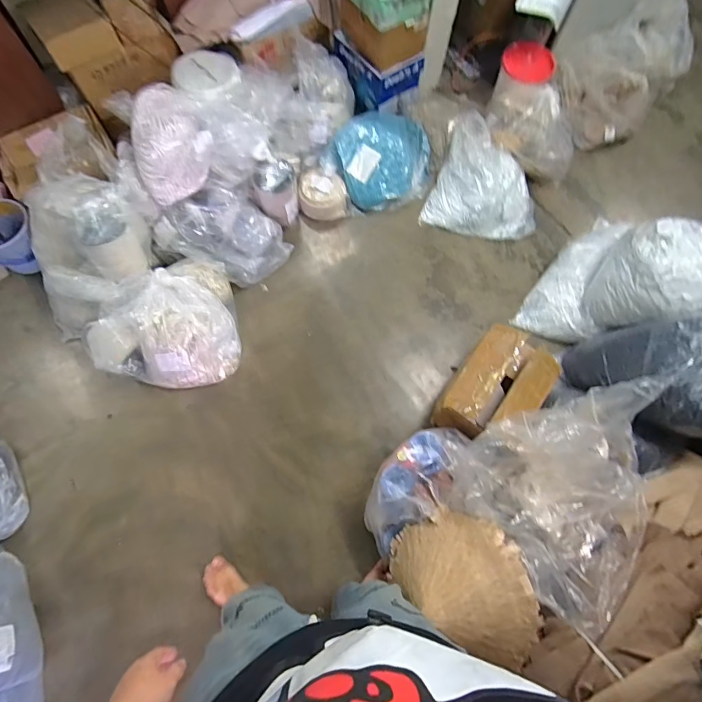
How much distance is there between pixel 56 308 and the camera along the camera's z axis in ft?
4.730

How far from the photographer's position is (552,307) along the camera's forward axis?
1.450m

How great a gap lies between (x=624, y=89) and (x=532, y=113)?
40.1cm

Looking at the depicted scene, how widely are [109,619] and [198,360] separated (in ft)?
2.552

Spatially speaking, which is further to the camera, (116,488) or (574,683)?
(116,488)

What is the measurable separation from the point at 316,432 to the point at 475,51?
176.8 cm

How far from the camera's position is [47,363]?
1428 millimetres

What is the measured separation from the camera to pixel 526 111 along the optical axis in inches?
62.55

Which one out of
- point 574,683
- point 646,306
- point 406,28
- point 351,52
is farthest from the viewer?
point 351,52

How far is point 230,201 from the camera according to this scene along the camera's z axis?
1.468m

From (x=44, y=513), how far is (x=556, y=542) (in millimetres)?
1442

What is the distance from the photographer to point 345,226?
1652 millimetres

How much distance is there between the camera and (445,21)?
1568mm

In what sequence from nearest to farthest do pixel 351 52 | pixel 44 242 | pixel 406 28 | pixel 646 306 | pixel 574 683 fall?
pixel 574 683 < pixel 646 306 < pixel 44 242 < pixel 406 28 < pixel 351 52

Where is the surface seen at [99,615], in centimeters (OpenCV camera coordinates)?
(-71.7, 75.6, 118.8)

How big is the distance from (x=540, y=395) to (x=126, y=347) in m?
1.255

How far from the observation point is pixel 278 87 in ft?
5.018

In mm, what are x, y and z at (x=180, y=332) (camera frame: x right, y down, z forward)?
(-522, -56, 1271)

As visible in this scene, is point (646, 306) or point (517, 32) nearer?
point (646, 306)

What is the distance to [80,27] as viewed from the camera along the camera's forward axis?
1325 mm

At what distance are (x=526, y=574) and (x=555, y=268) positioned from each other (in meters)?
1.042

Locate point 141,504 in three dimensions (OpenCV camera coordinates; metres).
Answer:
(-0.652, 0.476, 1.292)

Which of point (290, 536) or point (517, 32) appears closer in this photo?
point (290, 536)
